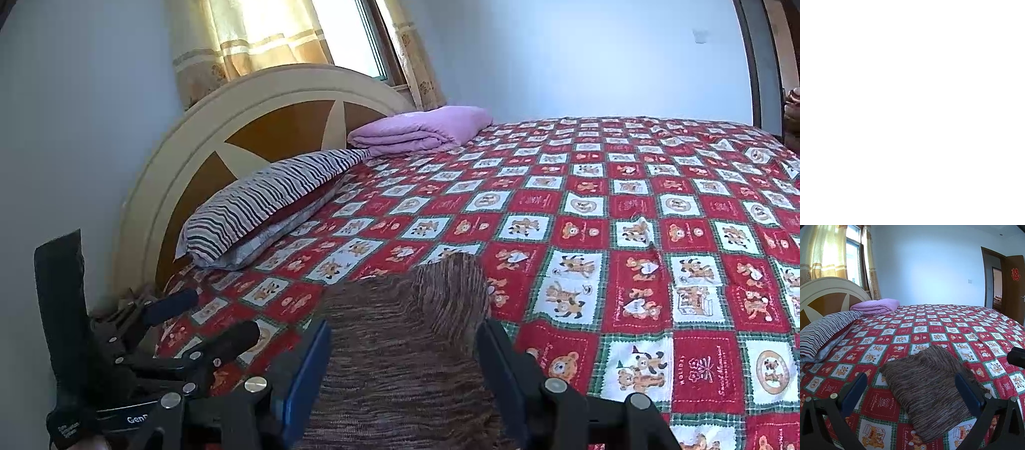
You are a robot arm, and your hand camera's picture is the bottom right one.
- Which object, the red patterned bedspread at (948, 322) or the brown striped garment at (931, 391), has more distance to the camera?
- The red patterned bedspread
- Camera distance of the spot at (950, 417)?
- 6.2 in
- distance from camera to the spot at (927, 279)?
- 78.2 in
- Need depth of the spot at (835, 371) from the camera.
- 12.2 in
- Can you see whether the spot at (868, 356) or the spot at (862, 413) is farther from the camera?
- The spot at (868, 356)
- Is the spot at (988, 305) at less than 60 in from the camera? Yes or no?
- No
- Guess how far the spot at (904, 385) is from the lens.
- 9.2 in
